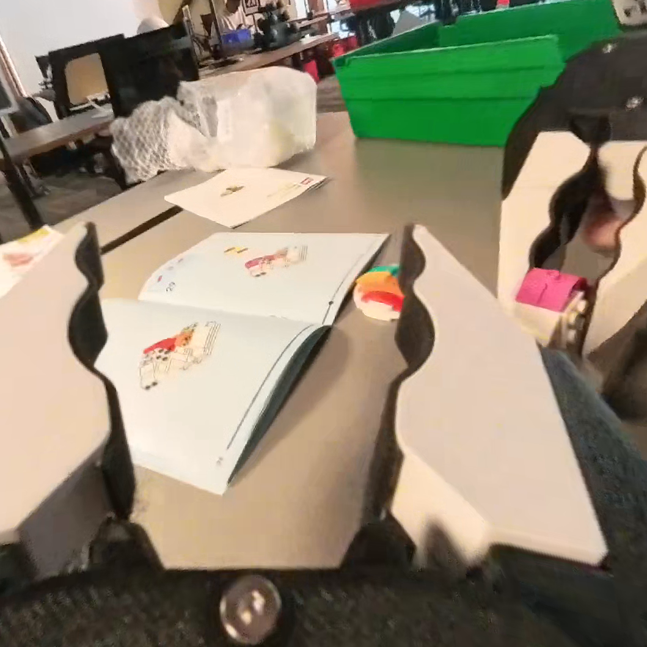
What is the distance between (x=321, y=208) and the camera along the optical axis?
472mm

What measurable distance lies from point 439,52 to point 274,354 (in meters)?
0.39

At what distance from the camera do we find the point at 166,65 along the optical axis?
1.94 m

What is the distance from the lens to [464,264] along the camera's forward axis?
34.5cm

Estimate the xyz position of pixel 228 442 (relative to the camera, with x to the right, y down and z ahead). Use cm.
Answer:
(-4.8, 5.5, 23.7)

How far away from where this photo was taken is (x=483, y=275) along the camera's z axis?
1.078ft

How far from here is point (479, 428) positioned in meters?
0.08

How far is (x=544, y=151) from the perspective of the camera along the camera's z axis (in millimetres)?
237

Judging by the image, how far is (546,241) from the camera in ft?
0.72

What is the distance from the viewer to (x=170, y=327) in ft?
1.01

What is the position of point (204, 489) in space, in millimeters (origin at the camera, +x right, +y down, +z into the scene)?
(-56, 73, 225)

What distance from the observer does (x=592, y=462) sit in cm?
7.8

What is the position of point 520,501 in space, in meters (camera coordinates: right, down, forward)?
(0.025, 0.022, 0.071)

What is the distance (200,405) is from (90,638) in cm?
21.2
